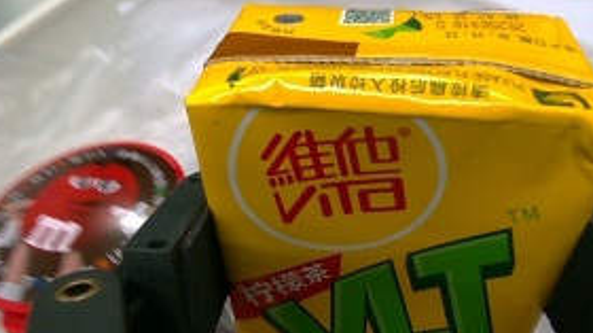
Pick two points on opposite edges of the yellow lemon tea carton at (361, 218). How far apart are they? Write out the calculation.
Physical size ~ 5.7 cm
Endpoints: (215, 214), (585, 226)
Apparent size = sqrt((585 - 215)**2 + (226 - 214)**2) = 370 px
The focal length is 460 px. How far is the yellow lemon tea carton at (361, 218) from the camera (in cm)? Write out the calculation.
Depth = focal length * physical size / apparent size = 460 * 5.7 / 370 = 7.1 cm
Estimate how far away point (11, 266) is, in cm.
12.4
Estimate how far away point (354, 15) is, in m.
0.08
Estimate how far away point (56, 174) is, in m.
0.15
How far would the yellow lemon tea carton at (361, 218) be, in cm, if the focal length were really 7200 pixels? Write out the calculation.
Depth = focal length * physical size / apparent size = 7200 * 5.7 / 370 = 110.9 cm
